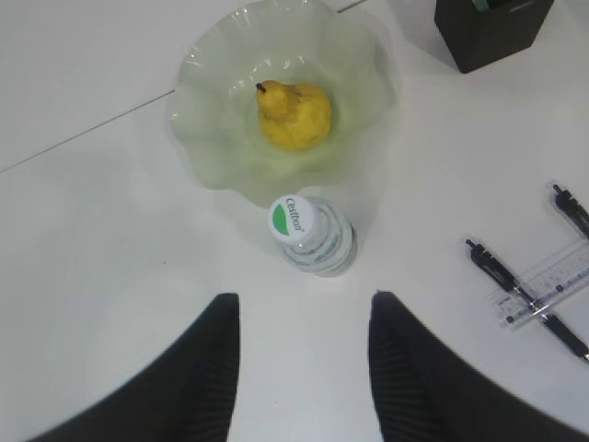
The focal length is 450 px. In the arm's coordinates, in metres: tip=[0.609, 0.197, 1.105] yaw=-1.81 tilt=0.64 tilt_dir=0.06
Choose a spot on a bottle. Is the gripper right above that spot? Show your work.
Bottle: pixel (316, 235)
Going straight down, the gripper lands at: (370, 320)
Gap right in the picture ≈ -0.024 m
Gap up in the picture ≈ 0.054 m
Picture right, in the arm's axes = (cos(yaw), sin(yaw)) = (cos(-1.81), sin(-1.81)) = (-0.237, -0.972)
Picture up, in the arm's axes = (-sin(yaw), cos(yaw)) = (0.972, -0.237)
Move = gap right × picture right + gap up × picture up = -0.024 × (-0.237, -0.972) + 0.054 × (0.972, -0.237) = (0.058, 0.011) m
Goal = tip + move = (0.609, 0.197) + (0.058, 0.011) = (0.667, 0.208) m
Length of the move = √(0.058² + 0.011²) = 0.059 m
Lined up (within 0.02 m)? 0.059 ≥ 0.02, so no
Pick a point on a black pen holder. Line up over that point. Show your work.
Black pen holder: pixel (479, 39)
Going straight down, the gripper lands at: (370, 320)
Gap right in the picture ≈ 0.105 m
Gap up in the picture ≈ 0.242 m
Picture right, in the arm's axes = (cos(yaw), sin(yaw)) = (cos(-1.81), sin(-1.81)) = (-0.237, -0.972)
Picture up, in the arm's axes = (-sin(yaw), cos(yaw)) = (0.972, -0.237)
Move = gap right × picture right + gap up × picture up = 0.105 × (-0.237, -0.972) + 0.242 × (0.972, -0.237) = (0.210, -0.159) m
Goal = tip + move = (0.609, 0.197) + (0.210, -0.159) = (0.819, 0.038) m
Length of the move = √(0.210² + (-0.159)²) = 0.263 m
Lined up to begin with (within 0.02 m)? 0.263 ≥ 0.02, so no
